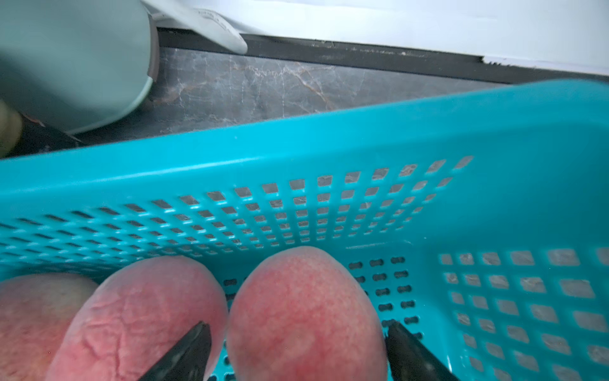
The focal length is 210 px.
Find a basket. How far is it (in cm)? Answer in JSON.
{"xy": [451, 193], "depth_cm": 10.1}
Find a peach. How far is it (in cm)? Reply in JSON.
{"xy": [305, 331], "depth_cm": 7.5}
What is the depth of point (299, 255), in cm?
9.8
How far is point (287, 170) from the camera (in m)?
0.072
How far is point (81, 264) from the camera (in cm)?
12.9
